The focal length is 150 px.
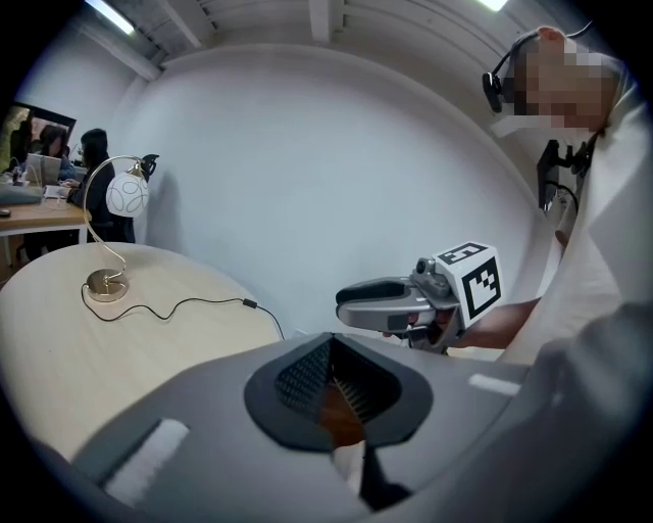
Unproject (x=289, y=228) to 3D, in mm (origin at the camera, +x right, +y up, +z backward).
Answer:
(-258, 208, -984)

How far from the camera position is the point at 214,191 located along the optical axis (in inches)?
37.27

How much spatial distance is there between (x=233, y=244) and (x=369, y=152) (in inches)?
44.97

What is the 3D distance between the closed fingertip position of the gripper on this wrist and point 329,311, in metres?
1.00

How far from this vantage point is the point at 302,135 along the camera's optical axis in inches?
35.32

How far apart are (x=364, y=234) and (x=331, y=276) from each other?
0.35 meters

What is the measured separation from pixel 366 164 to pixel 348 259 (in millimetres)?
645

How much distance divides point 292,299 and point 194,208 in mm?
1062

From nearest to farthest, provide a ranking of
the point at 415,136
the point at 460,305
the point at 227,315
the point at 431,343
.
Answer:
the point at 460,305
the point at 431,343
the point at 227,315
the point at 415,136

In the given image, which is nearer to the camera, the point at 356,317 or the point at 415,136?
the point at 356,317

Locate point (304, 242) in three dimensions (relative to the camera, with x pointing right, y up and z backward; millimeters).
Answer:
(-157, 113, -995)

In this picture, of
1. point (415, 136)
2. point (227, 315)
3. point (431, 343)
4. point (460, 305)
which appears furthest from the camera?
point (415, 136)

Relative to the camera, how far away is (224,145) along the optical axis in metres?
0.90

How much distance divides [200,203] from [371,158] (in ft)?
4.28

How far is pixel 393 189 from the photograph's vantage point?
922 mm

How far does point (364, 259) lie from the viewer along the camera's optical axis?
1001 millimetres

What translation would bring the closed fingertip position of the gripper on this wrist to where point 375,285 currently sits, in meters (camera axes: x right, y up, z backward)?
(0.061, 0.016, -0.108)

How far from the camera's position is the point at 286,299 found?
1.06 m

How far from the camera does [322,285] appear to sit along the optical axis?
1.03 m

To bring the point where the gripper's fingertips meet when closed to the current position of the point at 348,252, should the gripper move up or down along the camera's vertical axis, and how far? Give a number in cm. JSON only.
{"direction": "up", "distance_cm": 10.0}

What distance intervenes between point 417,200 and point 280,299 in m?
1.18

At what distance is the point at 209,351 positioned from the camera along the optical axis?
0.31 m

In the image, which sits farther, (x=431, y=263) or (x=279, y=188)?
(x=279, y=188)

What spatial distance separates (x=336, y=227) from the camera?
0.98m

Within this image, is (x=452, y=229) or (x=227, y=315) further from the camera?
(x=452, y=229)

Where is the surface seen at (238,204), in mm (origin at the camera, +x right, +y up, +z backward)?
(-637, 389, -963)

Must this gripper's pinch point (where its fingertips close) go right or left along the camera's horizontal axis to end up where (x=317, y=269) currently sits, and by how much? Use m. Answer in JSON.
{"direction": "left", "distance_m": 0.080}
